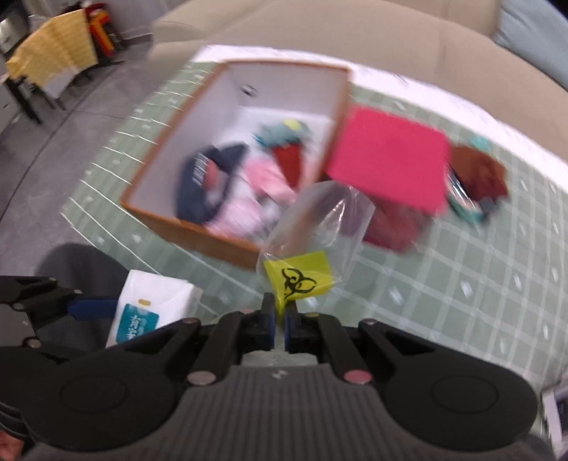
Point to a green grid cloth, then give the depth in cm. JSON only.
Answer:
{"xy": [462, 284], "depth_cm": 29.6}

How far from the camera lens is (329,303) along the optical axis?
31.8 cm

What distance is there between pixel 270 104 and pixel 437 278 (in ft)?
1.324

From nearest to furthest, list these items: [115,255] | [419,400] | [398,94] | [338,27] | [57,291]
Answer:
1. [419,400]
2. [57,291]
3. [115,255]
4. [398,94]
5. [338,27]

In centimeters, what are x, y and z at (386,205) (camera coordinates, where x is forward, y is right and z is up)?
(25.3, 10.7, 3.4)

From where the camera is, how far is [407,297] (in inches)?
11.98

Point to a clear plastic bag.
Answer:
[320,227]

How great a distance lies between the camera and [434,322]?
28.5 centimetres

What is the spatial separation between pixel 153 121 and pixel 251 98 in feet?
0.801

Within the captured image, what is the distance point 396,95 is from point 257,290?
454 millimetres

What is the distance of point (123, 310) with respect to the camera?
17.2 centimetres

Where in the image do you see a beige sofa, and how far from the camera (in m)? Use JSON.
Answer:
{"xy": [391, 43], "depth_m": 0.537}

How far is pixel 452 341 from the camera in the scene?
271mm

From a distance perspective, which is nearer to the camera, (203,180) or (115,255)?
(203,180)

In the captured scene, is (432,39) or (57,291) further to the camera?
(432,39)

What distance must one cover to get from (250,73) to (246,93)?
5.2cm

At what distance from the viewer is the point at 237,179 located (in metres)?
0.410

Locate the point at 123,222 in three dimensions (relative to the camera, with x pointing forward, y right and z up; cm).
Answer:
(41.7, -28.2, 3.0)

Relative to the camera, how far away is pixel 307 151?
40.8 centimetres

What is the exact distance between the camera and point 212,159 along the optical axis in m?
0.377
